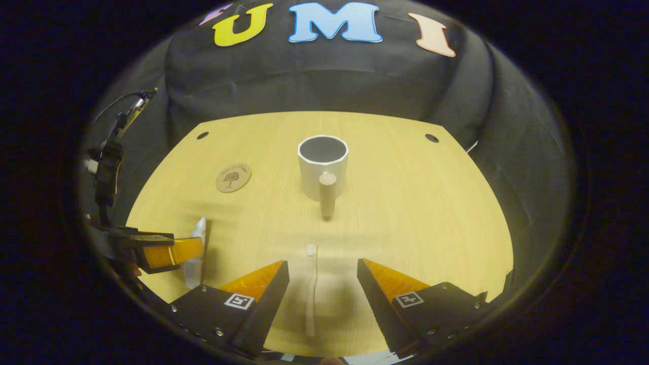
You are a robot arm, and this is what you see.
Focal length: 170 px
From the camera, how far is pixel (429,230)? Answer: Somewhere near 248 millimetres.
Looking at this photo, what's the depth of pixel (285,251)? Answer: Close to 230 millimetres.
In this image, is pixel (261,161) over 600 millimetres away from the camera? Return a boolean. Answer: False
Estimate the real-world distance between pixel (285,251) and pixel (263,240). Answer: ~43 millimetres
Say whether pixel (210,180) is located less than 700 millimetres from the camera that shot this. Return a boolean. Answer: True
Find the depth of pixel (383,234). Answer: Approximately 249 millimetres.
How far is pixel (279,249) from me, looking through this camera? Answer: Roughly 233 millimetres.
